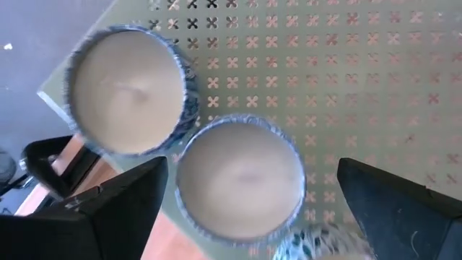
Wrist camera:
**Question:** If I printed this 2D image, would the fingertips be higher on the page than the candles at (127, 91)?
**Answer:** No.

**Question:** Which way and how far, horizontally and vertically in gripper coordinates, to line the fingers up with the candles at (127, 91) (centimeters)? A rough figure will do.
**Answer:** Left 6 centimeters / up 4 centimeters.

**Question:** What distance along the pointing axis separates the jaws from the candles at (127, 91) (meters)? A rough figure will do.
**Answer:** 0.01 meters.

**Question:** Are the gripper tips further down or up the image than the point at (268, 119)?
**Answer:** Down.

